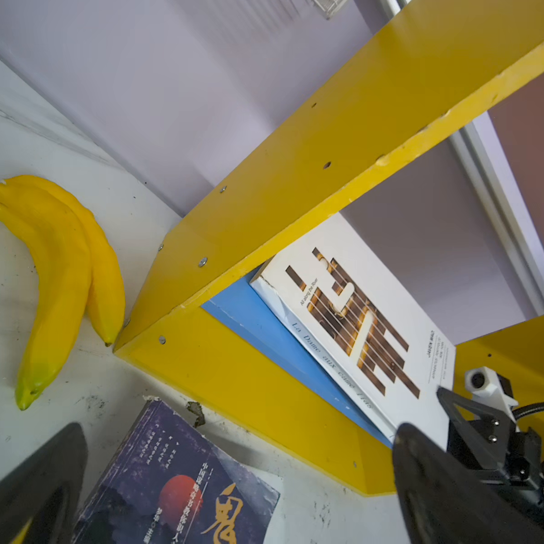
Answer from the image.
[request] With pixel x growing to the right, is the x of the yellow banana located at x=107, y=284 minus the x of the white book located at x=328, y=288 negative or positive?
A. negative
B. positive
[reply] A.
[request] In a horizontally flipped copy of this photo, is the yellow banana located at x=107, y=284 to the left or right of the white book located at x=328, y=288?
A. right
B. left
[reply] A.
